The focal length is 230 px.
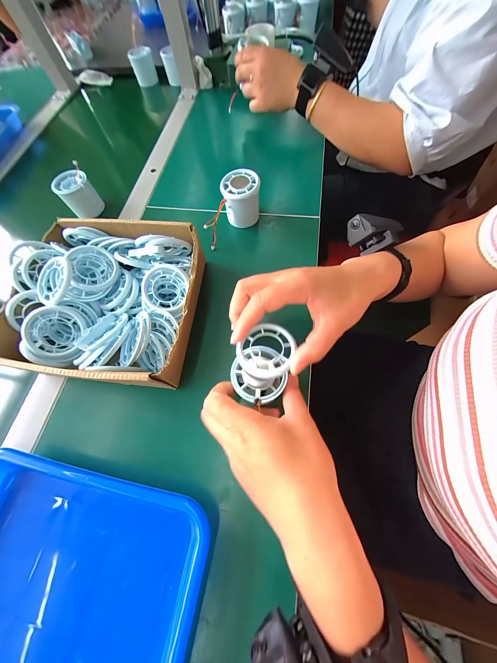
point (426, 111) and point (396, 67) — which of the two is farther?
point (396, 67)

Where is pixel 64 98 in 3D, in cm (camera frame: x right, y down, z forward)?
(-46.4, -58.6, 58.7)

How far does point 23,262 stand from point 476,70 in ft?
2.059

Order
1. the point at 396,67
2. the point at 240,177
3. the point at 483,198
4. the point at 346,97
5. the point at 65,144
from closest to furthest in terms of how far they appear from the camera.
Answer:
the point at 240,177
the point at 346,97
the point at 396,67
the point at 65,144
the point at 483,198

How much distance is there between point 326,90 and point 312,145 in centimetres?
9.0

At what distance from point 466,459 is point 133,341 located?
32.8 centimetres

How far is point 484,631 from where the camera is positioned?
0.365 metres

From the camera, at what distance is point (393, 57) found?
0.412 m

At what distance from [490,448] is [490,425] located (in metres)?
0.016

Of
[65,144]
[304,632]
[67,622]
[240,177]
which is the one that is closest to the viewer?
[304,632]

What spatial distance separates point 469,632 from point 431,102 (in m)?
0.823

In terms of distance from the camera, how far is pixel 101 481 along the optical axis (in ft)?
0.725

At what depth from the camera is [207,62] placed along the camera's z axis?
0.525 metres

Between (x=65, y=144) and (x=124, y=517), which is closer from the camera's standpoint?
(x=124, y=517)

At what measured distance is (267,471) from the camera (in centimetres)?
16.7

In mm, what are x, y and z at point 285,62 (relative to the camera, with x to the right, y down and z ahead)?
(61, -440, 382)

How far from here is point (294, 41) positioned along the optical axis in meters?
0.555

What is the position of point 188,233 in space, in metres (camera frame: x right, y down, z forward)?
(-0.075, -0.124, 0.294)

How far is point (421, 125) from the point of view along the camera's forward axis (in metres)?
0.345

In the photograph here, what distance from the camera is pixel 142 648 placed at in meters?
0.191

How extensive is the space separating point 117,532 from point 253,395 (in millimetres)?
184

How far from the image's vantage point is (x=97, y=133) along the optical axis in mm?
684

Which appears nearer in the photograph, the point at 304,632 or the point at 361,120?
the point at 304,632
